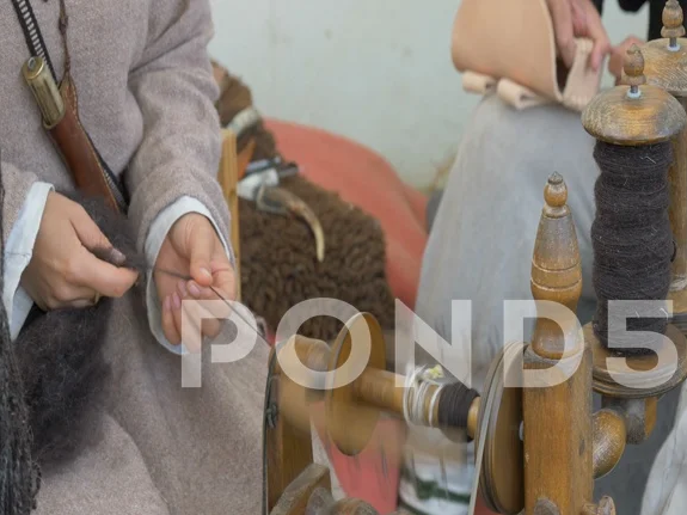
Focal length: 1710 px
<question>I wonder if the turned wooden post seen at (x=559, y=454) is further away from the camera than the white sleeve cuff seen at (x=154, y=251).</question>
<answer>no</answer>
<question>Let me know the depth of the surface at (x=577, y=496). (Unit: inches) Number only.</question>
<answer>47.1</answer>
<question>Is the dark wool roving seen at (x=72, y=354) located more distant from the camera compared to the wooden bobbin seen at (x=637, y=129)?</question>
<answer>yes</answer>
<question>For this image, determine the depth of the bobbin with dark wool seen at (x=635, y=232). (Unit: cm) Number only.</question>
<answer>128.2</answer>
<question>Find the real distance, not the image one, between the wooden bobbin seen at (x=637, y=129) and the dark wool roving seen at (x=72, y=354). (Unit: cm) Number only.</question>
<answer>50.8</answer>
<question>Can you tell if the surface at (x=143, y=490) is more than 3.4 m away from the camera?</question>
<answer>no</answer>
